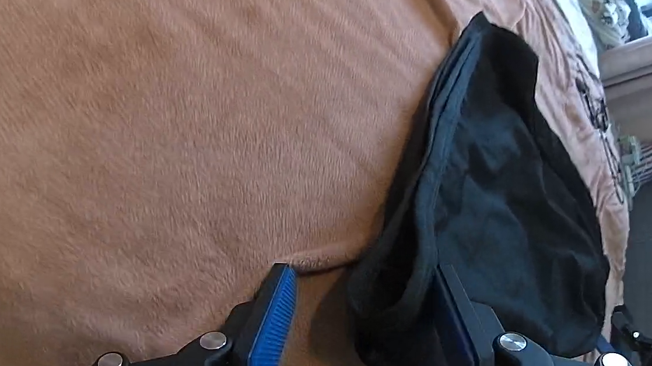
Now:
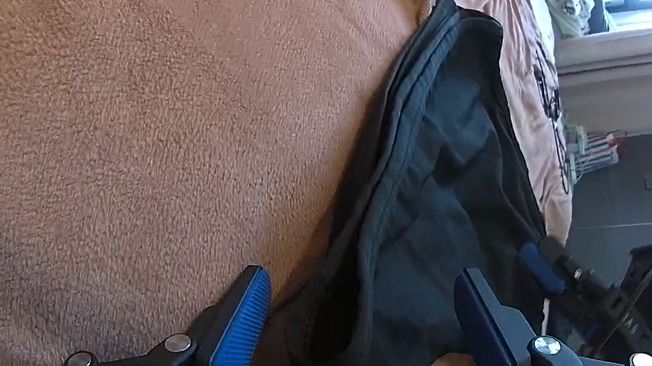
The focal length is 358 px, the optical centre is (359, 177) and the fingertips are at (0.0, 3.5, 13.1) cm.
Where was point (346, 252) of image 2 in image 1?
[399, 230]
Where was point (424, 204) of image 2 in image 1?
[465, 200]
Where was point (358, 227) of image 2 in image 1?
[409, 209]
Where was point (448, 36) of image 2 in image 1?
[473, 51]
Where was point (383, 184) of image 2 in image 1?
[426, 175]
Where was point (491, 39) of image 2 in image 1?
[522, 53]
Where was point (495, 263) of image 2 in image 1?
[545, 263]
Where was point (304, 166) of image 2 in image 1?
[358, 162]
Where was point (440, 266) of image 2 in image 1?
[484, 258]
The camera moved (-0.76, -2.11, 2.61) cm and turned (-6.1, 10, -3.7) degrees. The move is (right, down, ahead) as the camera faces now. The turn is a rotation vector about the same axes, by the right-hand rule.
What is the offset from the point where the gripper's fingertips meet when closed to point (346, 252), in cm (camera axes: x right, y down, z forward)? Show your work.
Same point in image 1: (399, 230)
Lens distortion: small
Corrected for the turn = (399, 230) rotated by (6.1, -10, 3.7) degrees = (334, 192)
Parallax in y = 192 - 252 = -60 px
Pixels from centre = 192 - 177 = 15 px
Depth = (focal length * move down - pixels from centre * move ahead) / parallax = (358 * (-2.11) - 15 * 2.61) / (-60) = (-755.38 - 39.15) / (-60) = -794.53 / (-60) = 13.2 cm
Right of the camera = (x - centre x) * depth / focal length = (346 - 359) * 13.2 / 358 = -0.5 cm
Down from the camera = (y - centre y) * depth / focal length = (252 - 177) * 13.2 / 358 = 2.8 cm
From the fingertips = (right, down, depth) - fingertips = (-0.5, 2.8, 13.2) - (0.0, 3.5, 13.1) = (-0.5, -0.7, 0.1) cm
Between the fingers? yes
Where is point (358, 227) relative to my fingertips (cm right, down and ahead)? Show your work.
Same point in image 1: (409, 209)
Lens distortion: small
Corrected for the turn = (409, 209) rotated by (6.1, -10, 3.7) degrees = (345, 172)
Parallax in y = 172 - 227 = -55 px
Pixels from centre = 172 - 177 = -5 px
Depth = (focal length * move down - pixels from centre * move ahead) / parallax = (358 * (-2.11) - (-5) * 2.61) / (-55) = (-755.38 - (-13.05)) / (-55) = -742.33 / (-55) = 13.5 cm
Right of the camera = (x - centre x) * depth / focal length = (358 - 359) * 13.5 / 358 = 0.0 cm
Down from the camera = (y - centre y) * depth / focal length = (227 - 177) * 13.5 / 358 = 1.9 cm
From the fingertips = (right, down, depth) - fingertips = (0.0, 1.9, 13.5) - (0.0, 3.5, 13.1) = (0.0, -1.6, 0.4) cm
Between the fingers? maybe
